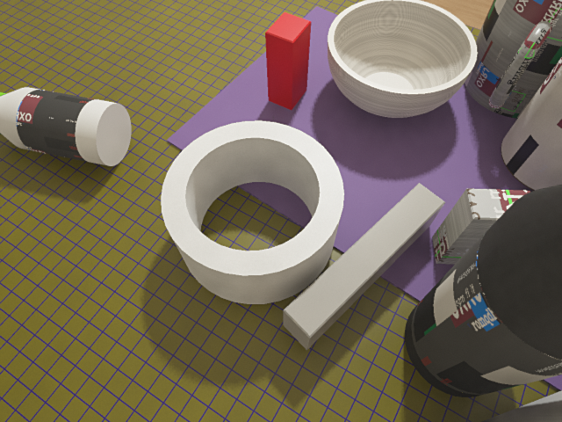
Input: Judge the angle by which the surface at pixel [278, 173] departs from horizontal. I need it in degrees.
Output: 90
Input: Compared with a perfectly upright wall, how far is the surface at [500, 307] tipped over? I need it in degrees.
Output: 0
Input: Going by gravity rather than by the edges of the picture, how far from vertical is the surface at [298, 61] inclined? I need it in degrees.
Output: 0
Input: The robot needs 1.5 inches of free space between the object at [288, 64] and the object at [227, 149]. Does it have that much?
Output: Yes.
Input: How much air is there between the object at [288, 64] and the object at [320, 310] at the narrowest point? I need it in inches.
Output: 4.7
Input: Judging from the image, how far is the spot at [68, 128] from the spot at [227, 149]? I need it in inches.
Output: 4.3
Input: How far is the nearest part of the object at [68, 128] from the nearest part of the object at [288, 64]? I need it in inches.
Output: 4.2
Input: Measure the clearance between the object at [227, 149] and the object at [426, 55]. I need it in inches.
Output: 2.3
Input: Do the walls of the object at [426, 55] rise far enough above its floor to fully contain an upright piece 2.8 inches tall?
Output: No.
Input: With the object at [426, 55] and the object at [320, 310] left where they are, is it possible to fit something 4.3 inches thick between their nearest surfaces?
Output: No.
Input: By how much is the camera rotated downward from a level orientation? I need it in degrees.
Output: 60
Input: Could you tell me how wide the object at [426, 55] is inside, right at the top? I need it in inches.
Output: 3.8
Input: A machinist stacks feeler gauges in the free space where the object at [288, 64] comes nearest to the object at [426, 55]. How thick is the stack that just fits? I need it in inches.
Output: 0.5
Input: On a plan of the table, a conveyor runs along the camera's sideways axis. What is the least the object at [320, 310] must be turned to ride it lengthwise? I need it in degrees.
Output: 43
